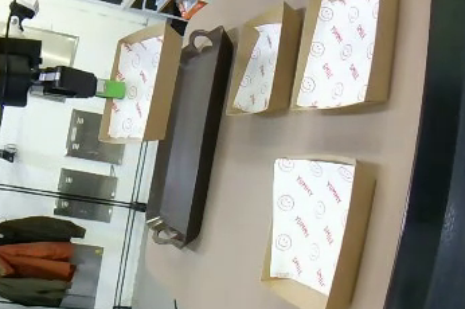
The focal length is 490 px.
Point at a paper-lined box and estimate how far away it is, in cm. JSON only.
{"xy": [148, 53], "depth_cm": 58.6}
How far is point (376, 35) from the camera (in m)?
0.407
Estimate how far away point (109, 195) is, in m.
4.316
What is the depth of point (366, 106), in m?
0.446
